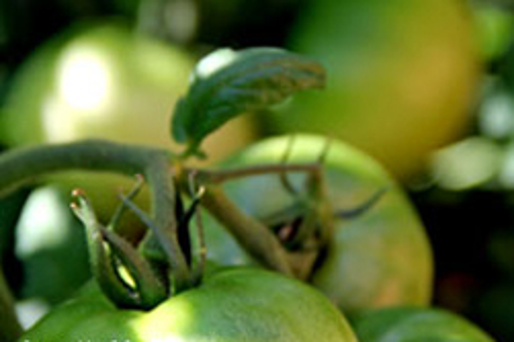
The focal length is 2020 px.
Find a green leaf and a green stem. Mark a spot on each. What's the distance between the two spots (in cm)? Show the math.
Green leaf: pixel (238, 89), depth ≈ 38.3 cm
Green stem: pixel (257, 171), depth ≈ 38.5 cm
Difference in the image plane ≈ 1.6 cm
Depth difference = 38.5 − 38.3 = 0.2 cm
Straight-line distance = √(difference in the image plane² + depth difference²) = √(1.6² + 0.2²) = 1.6 cm
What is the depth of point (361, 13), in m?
0.607
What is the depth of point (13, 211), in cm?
43.6
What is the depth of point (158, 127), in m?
0.546
